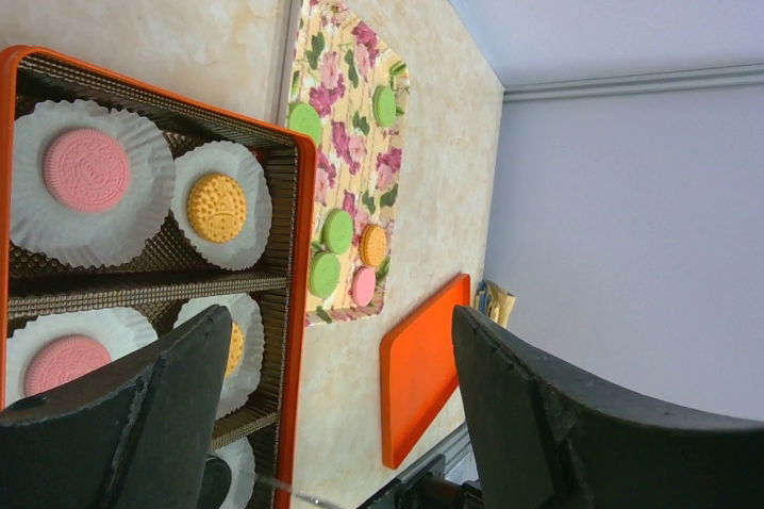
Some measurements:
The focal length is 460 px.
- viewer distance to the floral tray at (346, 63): 45.7 cm
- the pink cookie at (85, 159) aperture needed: 4.3 cm
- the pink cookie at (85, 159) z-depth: 24.1 cm
